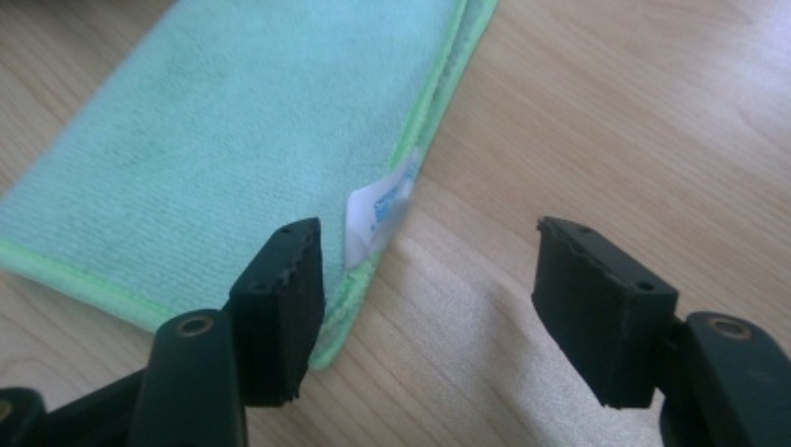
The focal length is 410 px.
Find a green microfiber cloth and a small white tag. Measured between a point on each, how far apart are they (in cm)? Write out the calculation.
Green microfiber cloth: pixel (273, 97), depth: about 16.1 cm
Small white tag: pixel (377, 202), depth: about 13.3 cm
Difference across the image: about 6.1 cm
Depth difference = 16.1 - 13.3 = 2.8 cm
Distance = sqrt(difference across the image^2 + depth difference^2) = sqrt(6.1^2 + 2.8^2) = 6.7 cm
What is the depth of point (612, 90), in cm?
15.9
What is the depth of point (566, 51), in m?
0.17
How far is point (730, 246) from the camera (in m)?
0.13
